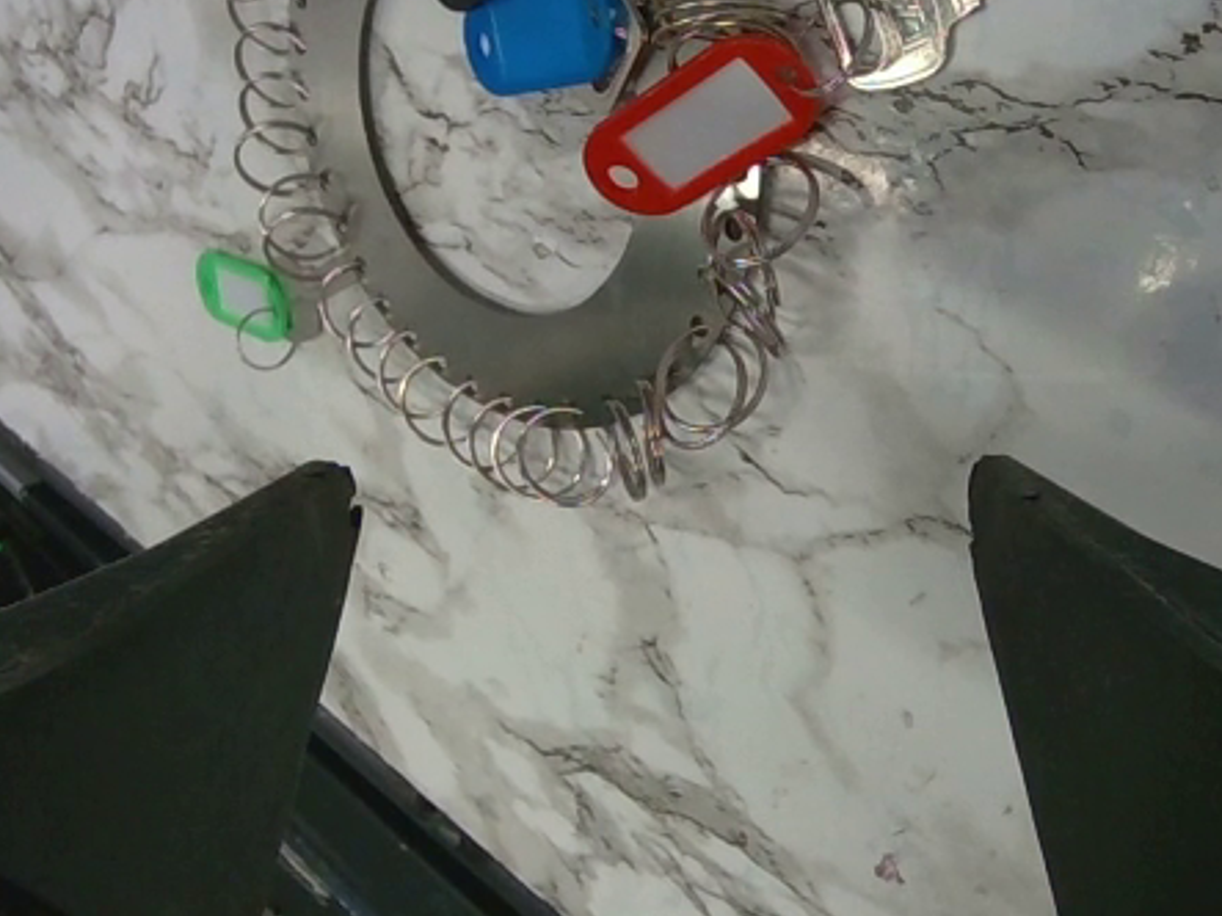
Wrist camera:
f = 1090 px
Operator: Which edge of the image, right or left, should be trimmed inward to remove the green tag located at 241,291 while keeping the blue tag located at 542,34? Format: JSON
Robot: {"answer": "left"}
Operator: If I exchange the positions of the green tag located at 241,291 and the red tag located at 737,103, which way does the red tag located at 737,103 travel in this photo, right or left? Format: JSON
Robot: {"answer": "left"}
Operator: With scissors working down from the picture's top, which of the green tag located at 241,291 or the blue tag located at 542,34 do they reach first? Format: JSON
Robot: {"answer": "the blue tag"}
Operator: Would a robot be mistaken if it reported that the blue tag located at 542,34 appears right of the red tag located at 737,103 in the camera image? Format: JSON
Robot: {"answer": "yes"}
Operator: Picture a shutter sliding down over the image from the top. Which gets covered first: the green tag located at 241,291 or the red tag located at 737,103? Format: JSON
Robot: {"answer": "the red tag"}
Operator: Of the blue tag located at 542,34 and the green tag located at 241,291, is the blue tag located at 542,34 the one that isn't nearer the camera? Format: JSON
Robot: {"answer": "no"}
